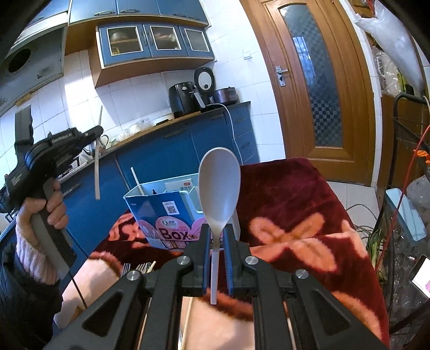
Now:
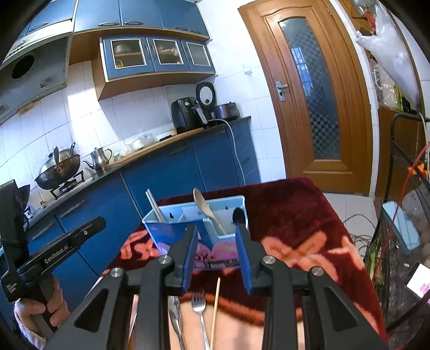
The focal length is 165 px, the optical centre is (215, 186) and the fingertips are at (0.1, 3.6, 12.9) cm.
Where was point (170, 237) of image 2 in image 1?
[148, 213]
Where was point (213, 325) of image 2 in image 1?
[187, 313]
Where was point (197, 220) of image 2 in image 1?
[173, 191]
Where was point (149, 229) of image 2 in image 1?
[129, 205]
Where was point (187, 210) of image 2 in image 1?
[170, 186]
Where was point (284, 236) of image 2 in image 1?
[277, 217]
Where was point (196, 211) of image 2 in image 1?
[179, 186]
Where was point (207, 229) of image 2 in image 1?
[184, 203]
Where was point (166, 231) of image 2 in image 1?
[144, 206]
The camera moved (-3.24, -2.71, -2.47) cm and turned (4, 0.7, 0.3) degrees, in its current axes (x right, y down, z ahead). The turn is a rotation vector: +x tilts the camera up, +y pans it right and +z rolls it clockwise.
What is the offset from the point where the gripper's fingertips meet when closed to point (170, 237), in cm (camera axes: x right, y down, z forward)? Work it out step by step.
In image 1: (148, 213)
Lens distortion: too large to triangulate
Depth by eye ≈ 27.1 cm
Right of the camera ≈ -7.8 cm
Down from the camera ≈ 8.8 cm
From the fingertips = (right, down, depth) - fingertips = (-7.8, 8.8, 27.1) - (0.1, 3.6, 12.9) = (-7.9, 5.2, 14.2) cm
Is that point where the fingertips would close? no
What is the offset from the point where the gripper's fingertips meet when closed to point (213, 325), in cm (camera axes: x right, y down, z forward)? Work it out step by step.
In image 1: (187, 313)
Lens distortion: too large to triangulate
Depth by eye ≈ 17.6 cm
Right of the camera ≈ -0.3 cm
Down from the camera ≈ 20.1 cm
From the fingertips = (right, down, depth) - fingertips = (-0.3, 20.1, 17.6) - (0.1, 3.6, 12.9) = (-0.4, 16.5, 4.7) cm
Is that point where the fingertips would close? no
